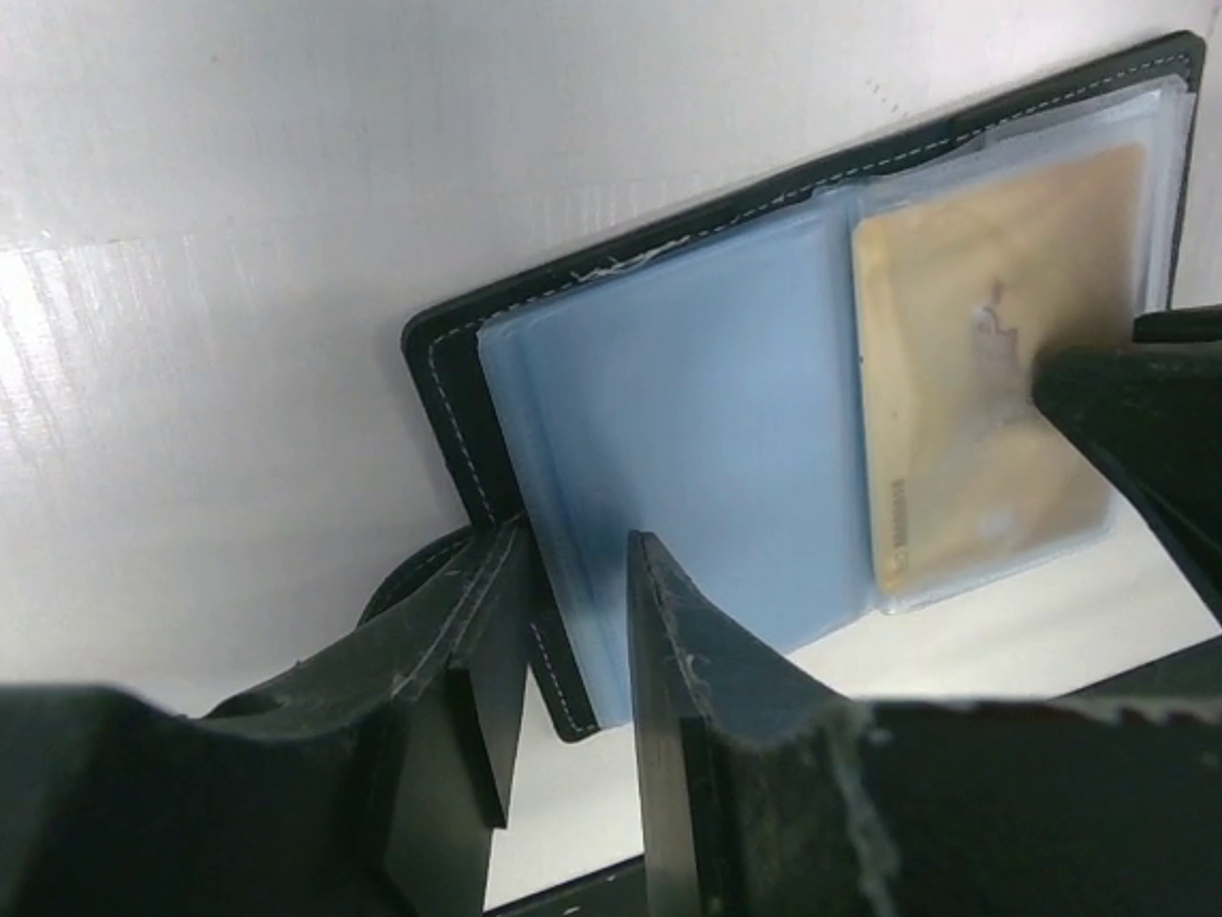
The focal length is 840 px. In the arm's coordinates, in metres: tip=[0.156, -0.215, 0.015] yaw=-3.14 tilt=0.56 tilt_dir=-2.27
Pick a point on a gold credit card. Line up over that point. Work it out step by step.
Gold credit card: at (981, 278)
Spot straight below the gripper: (567, 530)
Gap right in the image ≈ 0.079 m
Gap up in the image ≈ 0.041 m
Image right, in the arm's axes = (cos(yaw), sin(yaw)) = (cos(-3.14), sin(-3.14)) = (-1.000, -0.002)
Image up, in the arm's axes = (-sin(yaw), cos(yaw)) = (0.002, -1.000)
Move = gap right × image right + gap up × image up = 0.079 × (-1.000, -0.002) + 0.041 × (0.002, -1.000) = (-0.079, -0.041) m
New position = tip + move = (0.156, -0.215) + (-0.079, -0.041) = (0.077, -0.256) m
Length of the move = √((-0.079)² + (-0.041)²) = 0.089 m
Already lined up (within 0.02 m)? 0.089 ≥ 0.02, so no
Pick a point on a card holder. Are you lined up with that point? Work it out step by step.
Card holder: at (445, 334)
Spot straight below the gripper: (567, 530)
Gap right in the image ≈ -0.018 m
Gap up in the image ≈ 0.039 m
Image right, in the arm's axes = (cos(yaw), sin(yaw)) = (cos(-3.14), sin(-3.14)) = (-1.000, -0.002)
Image up, in the arm's axes = (-sin(yaw), cos(yaw)) = (0.002, -1.000)
Move = gap right × image right + gap up × image up = -0.018 × (-1.000, -0.002) + 0.039 × (0.002, -1.000) = (0.018, -0.039) m
New position = tip + move = (0.156, -0.215) + (0.018, -0.039) = (0.174, -0.254) m
Length of the move = √(0.018² + (-0.039)²) = 0.043 m
Lined up (within 0.02 m)? 0.043 ≥ 0.02, so no
